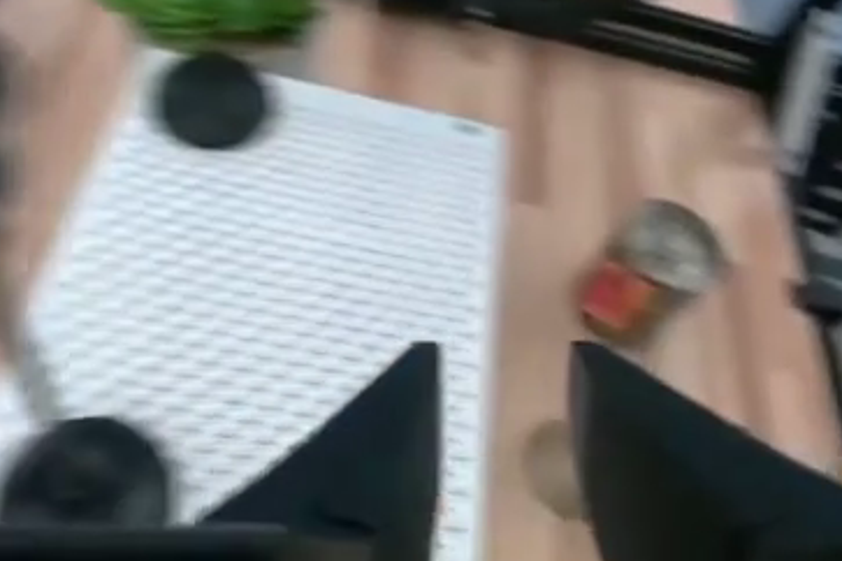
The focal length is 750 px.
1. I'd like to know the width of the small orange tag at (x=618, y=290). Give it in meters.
around 0.049 m
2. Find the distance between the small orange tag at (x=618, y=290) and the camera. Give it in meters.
around 0.546 m
